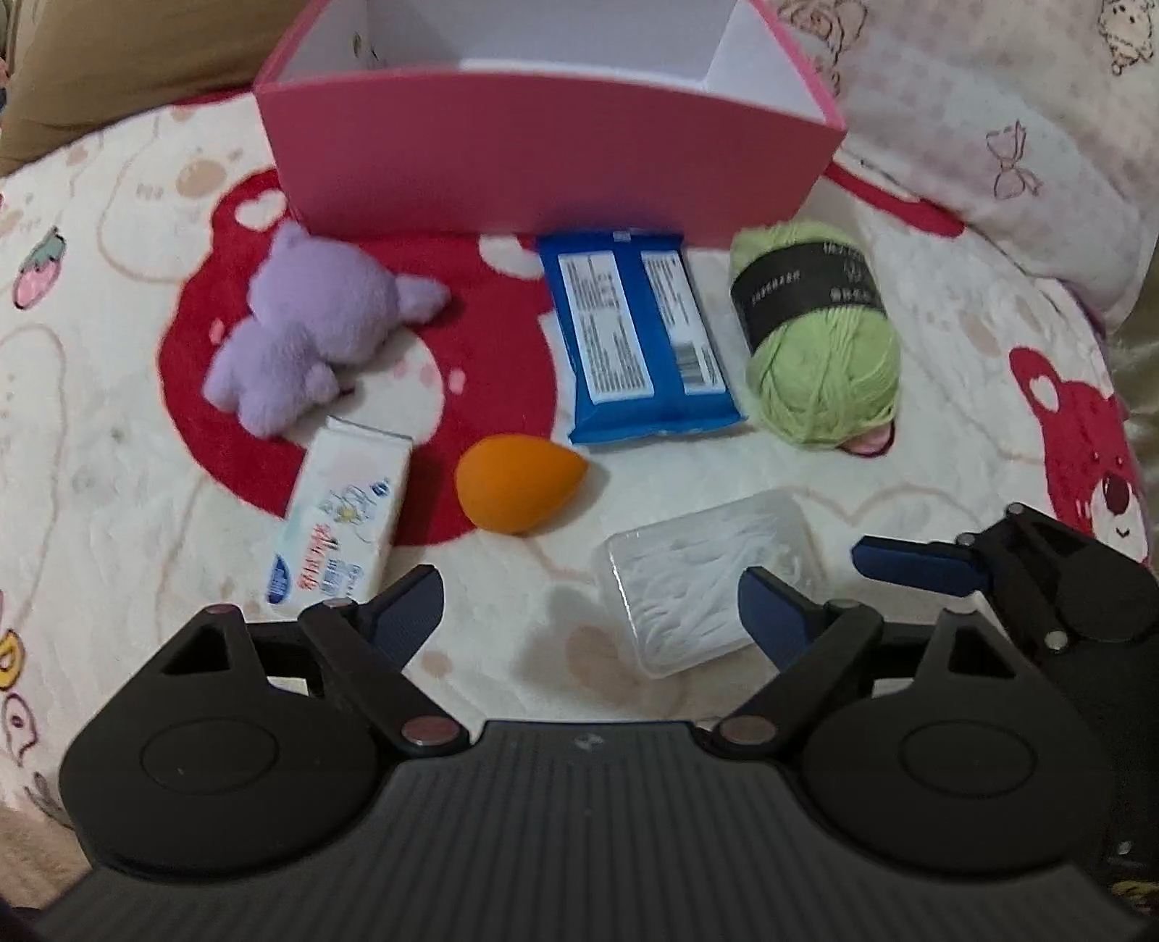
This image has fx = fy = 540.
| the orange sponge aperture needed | 4.9 centimetres |
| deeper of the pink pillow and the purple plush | the pink pillow |
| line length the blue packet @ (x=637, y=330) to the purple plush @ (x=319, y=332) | 14.6 centimetres |
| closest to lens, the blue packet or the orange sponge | the orange sponge |
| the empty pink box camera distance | 21.9 centimetres |
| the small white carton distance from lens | 19.4 centimetres |
